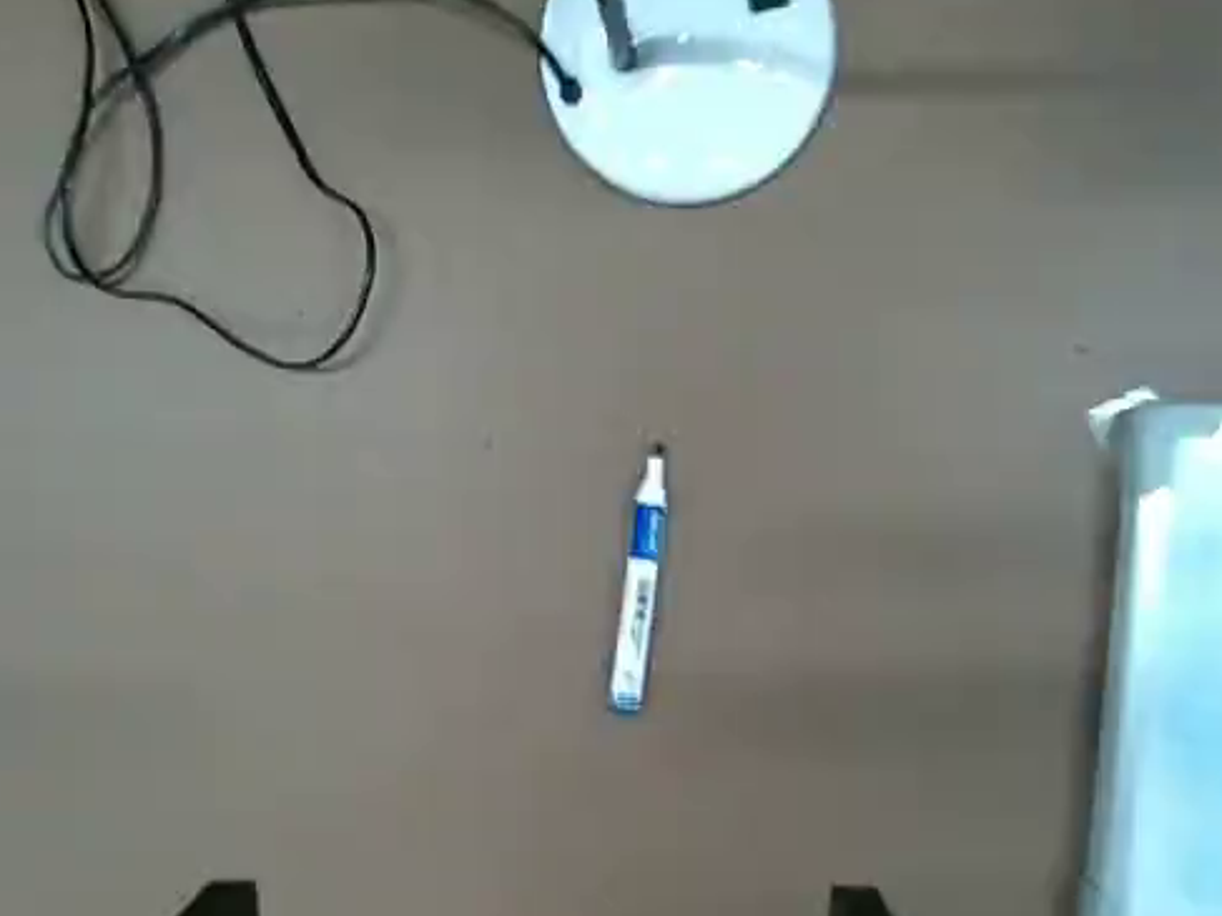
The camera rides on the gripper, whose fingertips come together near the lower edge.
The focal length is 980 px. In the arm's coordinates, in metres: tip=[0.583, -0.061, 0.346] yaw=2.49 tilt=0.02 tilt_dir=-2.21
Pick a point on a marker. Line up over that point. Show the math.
Marker: pixel (638, 601)
Spot straight below the gripper: (597, 611)
Gap right in the image ≈ 0.022 m
Gap up in the image ≈ 0.006 m
Image right, in the arm's axes = (cos(yaw), sin(yaw)) = (cos(2.49), sin(2.49)) = (-0.795, 0.606)
Image up, in the arm's axes = (-sin(yaw), cos(yaw)) = (-0.606, -0.795)
Move = gap right · image right + gap up · image up = 0.022 · (-0.795, 0.606) + 0.006 · (-0.606, -0.795) = (-0.021, 0.009) m
Goal = tip + move = (0.583, -0.061) + (-0.021, 0.009) = (0.562, -0.052) m
Length of the move = √((-0.021)² + 0.009²) = 0.023 m
Lined up before moving (within 0.02 m)? 0.023 ≥ 0.02, so no
